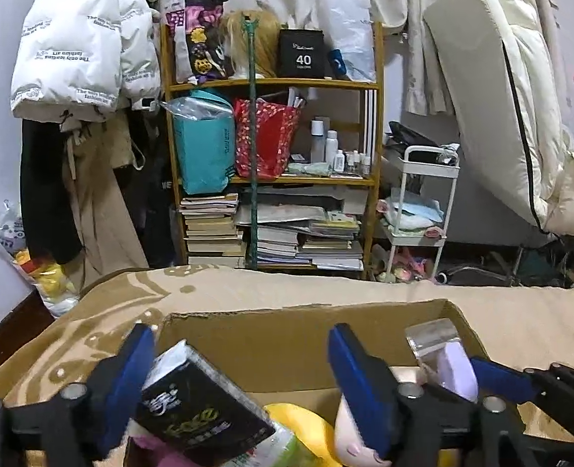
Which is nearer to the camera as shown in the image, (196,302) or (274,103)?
(196,302)

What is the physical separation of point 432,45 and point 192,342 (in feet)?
4.13

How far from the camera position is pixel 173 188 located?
1.02 meters

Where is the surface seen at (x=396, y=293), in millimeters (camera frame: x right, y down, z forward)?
(174, 91, 460)

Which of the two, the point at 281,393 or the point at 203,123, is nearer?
the point at 281,393

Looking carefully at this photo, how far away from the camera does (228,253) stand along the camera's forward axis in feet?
3.59

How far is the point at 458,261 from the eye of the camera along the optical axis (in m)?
1.37

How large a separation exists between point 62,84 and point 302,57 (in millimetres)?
689

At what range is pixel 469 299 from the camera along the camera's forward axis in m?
0.44

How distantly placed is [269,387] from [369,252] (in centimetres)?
92.6

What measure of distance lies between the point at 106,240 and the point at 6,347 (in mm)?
586

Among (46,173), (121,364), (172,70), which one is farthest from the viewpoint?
(172,70)

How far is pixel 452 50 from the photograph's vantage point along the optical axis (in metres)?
0.83

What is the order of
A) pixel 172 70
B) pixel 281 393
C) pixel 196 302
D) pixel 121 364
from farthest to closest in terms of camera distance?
pixel 172 70, pixel 196 302, pixel 281 393, pixel 121 364

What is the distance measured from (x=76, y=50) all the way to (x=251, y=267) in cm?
87.4

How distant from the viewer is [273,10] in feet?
3.08

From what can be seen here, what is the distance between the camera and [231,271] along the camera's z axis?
505mm

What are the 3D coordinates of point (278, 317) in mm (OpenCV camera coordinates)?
(-5, 64, 230)

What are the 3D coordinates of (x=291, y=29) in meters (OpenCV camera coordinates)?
(0.036, -0.648, 0.838)

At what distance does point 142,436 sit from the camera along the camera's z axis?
0.394ft

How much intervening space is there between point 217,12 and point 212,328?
975mm

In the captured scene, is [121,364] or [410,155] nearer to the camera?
[121,364]

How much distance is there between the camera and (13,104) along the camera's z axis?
434 millimetres
